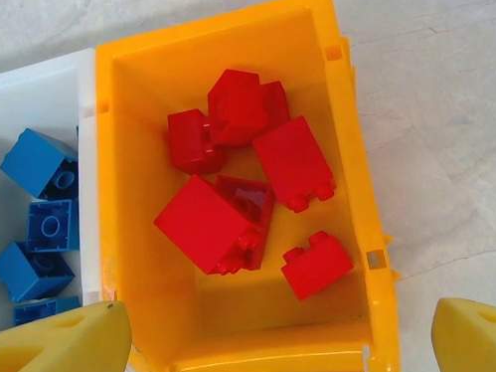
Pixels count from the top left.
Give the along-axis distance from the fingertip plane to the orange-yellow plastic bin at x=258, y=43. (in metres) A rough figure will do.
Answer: 0.13 m
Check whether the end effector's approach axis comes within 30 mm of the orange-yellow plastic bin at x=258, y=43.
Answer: no
